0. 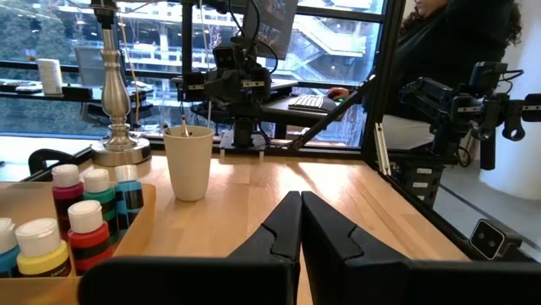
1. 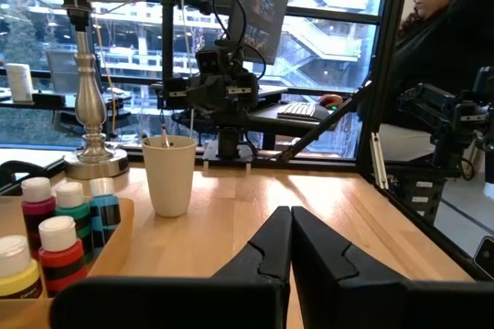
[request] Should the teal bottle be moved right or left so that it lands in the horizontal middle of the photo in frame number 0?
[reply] right
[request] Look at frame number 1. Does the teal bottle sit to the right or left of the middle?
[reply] left
